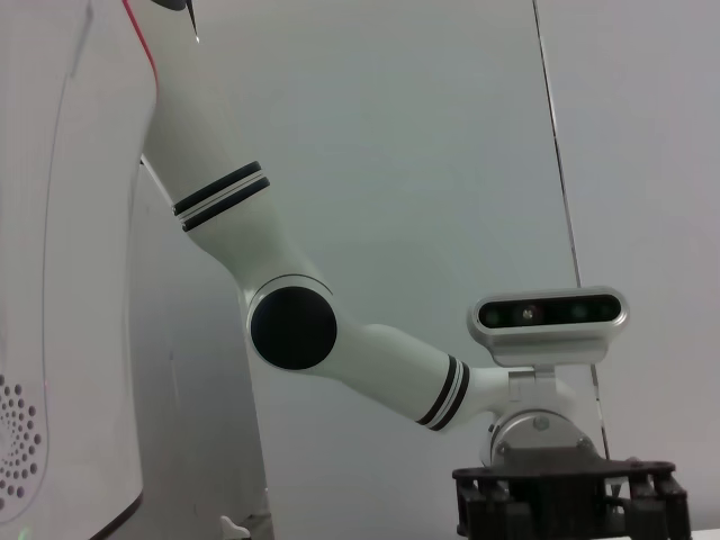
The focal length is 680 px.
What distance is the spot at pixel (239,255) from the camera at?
Approx. 47.6 centimetres.
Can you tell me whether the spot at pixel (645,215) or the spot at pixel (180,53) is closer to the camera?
The spot at pixel (180,53).
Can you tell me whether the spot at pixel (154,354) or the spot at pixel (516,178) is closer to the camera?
The spot at pixel (516,178).
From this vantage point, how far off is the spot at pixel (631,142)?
Approx. 72.8 centimetres.
